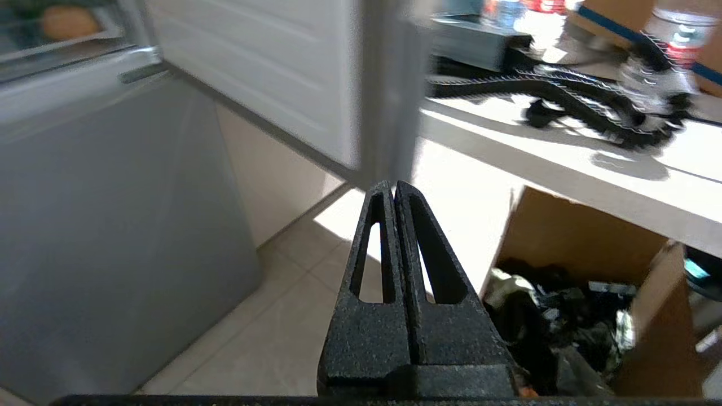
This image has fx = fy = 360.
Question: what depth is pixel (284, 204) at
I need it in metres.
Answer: 1.232 metres

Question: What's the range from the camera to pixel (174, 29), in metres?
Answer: 0.579 metres

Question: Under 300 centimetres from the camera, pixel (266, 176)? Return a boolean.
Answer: True

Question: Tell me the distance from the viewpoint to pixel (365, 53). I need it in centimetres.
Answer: 35.7 centimetres

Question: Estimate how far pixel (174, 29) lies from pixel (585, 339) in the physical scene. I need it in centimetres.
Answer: 116.8 centimetres

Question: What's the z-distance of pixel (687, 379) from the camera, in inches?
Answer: 26.7 inches

